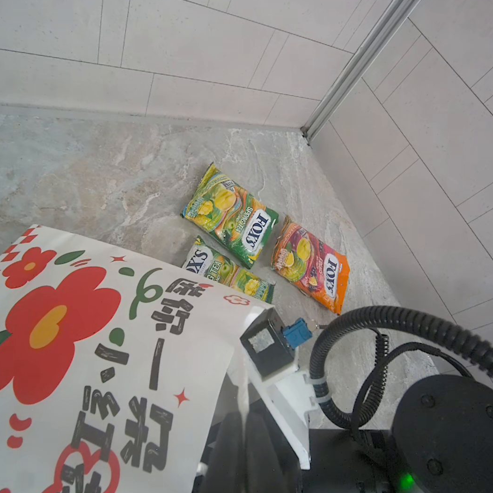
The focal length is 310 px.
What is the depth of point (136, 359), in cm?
17.5
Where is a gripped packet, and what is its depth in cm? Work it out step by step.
Location: (223, 209)
Endpoints: (196, 190), (265, 243)
Apparent size = sqrt((265 - 196)**2 + (243 - 190)**2) = 87 px
Physical size ~ 15.3 cm
Depth = focal length * physical size / apparent size = 310 * 15.3 / 87 = 54.5 cm
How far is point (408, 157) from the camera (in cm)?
67.3
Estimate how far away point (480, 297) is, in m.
0.60
